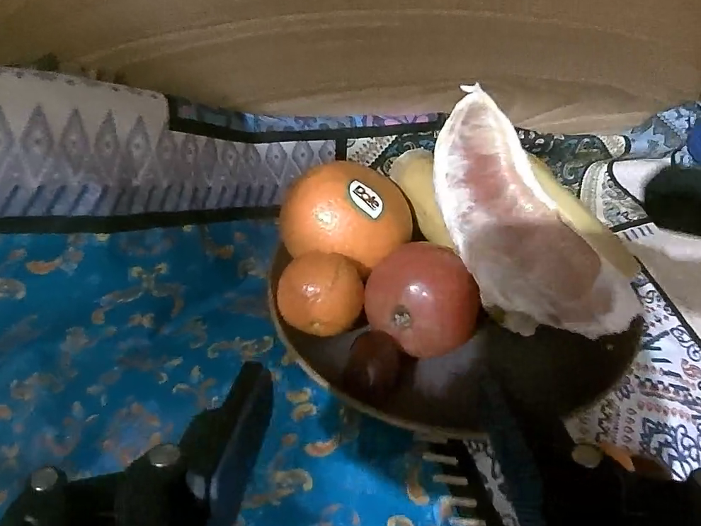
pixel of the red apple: (423,299)
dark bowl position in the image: (561,370)
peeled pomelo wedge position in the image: (519,235)
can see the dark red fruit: Yes.
